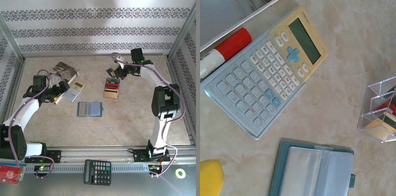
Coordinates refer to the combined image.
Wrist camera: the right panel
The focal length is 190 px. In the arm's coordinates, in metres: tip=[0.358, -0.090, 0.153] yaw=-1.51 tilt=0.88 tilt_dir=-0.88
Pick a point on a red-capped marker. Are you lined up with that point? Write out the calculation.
Red-capped marker: at (208, 63)
Spot straight below the gripper: (221, 136)
Gap right in the image ≈ -0.018 m
Gap up in the image ≈ 0.070 m
Image right, in the arm's axes = (cos(yaw), sin(yaw)) = (cos(-1.51), sin(-1.51)) = (0.061, -0.998)
Image up, in the arm's axes = (-sin(yaw), cos(yaw)) = (0.998, 0.061)
Move = gap right * image right + gap up * image up = -0.018 * (0.061, -0.998) + 0.070 * (0.998, 0.061) = (0.069, 0.022) m
Target = tip + move = (0.358, -0.090) + (0.069, 0.022) = (0.427, -0.068) m
Length of the move = sqrt(0.069^2 + 0.022^2) = 0.072 m
Lined up (within 0.02 m)? 0.072 >= 0.02, so no
